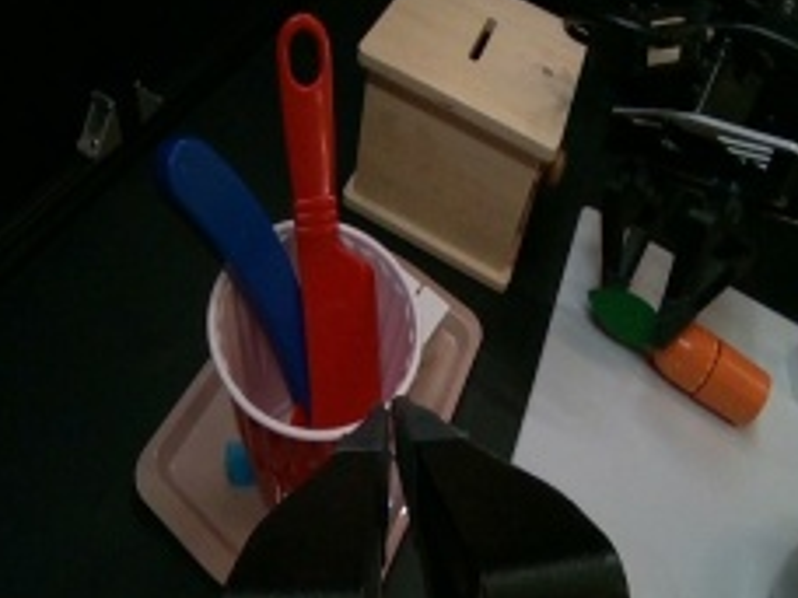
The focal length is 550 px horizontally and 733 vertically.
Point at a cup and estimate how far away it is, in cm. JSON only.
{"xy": [285, 456], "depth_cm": 23.9}
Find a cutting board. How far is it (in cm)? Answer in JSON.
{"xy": [705, 515], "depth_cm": 37.0}
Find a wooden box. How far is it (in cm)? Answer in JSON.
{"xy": [470, 85], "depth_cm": 38.5}
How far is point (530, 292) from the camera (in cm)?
45.7
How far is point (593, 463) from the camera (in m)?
0.377
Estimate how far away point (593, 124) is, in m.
0.602
